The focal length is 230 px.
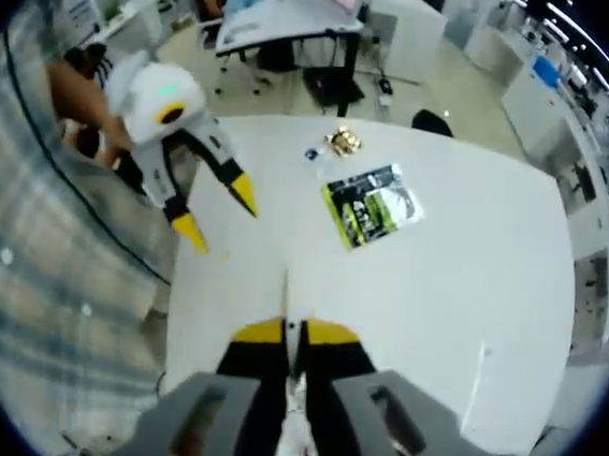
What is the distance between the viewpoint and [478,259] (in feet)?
1.101

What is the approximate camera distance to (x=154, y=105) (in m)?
0.121

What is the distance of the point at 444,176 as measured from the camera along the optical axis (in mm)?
387

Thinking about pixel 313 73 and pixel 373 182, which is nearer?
pixel 373 182

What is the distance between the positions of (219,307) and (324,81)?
159.0 centimetres

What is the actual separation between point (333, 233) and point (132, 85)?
32.2 cm

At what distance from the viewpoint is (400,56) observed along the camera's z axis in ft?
4.139

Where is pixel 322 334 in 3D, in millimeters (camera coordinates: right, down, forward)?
(9, 49, 96)

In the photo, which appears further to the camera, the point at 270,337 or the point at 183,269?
the point at 183,269

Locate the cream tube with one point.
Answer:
(292, 318)

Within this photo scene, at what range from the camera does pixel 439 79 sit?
1575 millimetres

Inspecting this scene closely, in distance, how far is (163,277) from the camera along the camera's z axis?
307 millimetres

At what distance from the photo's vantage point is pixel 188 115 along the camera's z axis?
0.161 metres

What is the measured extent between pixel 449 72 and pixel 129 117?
285.5cm

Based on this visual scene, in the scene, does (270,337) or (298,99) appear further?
(298,99)

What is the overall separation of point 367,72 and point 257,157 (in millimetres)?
1710

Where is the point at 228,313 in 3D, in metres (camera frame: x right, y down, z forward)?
(-0.114, 0.131, 0.308)

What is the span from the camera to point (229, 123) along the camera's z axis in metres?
0.414
